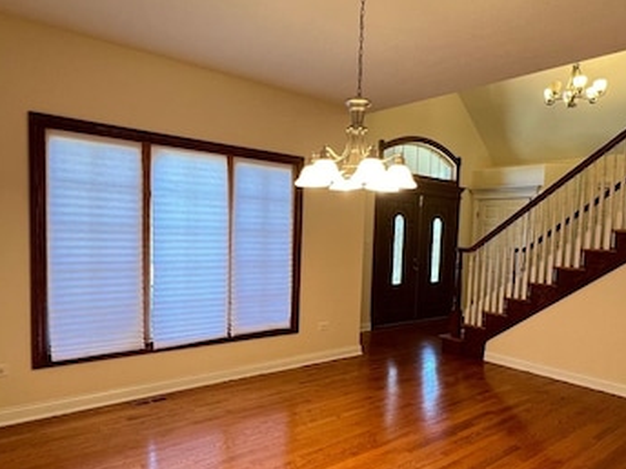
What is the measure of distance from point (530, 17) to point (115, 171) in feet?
10.4

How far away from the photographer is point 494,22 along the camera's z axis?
122 inches

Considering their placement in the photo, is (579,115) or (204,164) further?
(579,115)

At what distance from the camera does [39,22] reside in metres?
3.56

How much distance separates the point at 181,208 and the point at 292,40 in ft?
5.45

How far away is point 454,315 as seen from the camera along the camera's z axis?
5821 millimetres

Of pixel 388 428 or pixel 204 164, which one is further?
pixel 204 164

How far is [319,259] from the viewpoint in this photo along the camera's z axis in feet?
16.9

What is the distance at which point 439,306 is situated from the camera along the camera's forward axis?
791 centimetres

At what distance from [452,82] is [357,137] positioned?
214 centimetres

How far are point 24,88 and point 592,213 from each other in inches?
197

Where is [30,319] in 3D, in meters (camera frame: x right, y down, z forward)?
(-2.05, 0.64, 3.54)

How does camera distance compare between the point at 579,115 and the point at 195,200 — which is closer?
the point at 195,200

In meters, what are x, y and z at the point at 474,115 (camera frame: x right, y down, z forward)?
(2.78, -1.99, 8.13)

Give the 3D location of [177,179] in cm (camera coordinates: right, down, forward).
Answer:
(-114, -45, 418)

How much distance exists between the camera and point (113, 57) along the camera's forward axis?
3.88m

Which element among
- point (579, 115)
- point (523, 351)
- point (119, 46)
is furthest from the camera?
point (579, 115)

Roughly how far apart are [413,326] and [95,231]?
504cm

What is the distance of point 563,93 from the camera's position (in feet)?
18.6

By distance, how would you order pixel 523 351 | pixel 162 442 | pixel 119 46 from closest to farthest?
pixel 162 442 → pixel 119 46 → pixel 523 351

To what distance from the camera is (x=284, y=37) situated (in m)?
3.55

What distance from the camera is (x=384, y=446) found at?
3.12 meters

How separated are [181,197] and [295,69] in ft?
4.84
